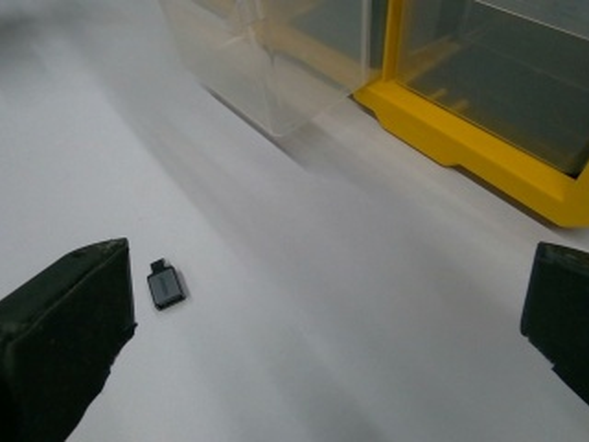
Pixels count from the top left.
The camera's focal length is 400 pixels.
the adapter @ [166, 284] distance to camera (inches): 8
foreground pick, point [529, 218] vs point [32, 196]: point [529, 218]
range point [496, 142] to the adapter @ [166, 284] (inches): 7
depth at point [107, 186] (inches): 10
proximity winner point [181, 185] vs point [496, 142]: point [496, 142]
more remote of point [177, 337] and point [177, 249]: point [177, 249]
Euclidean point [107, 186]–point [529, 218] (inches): 10
